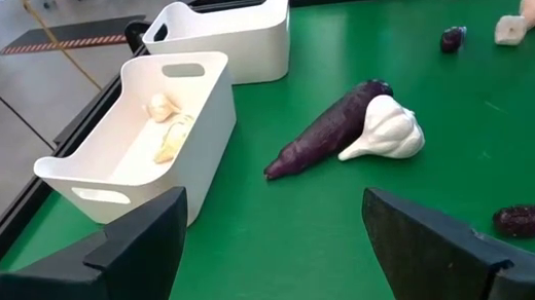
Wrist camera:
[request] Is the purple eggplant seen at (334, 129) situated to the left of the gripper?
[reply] nope
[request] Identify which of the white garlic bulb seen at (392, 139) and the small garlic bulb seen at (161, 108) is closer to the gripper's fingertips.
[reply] the white garlic bulb
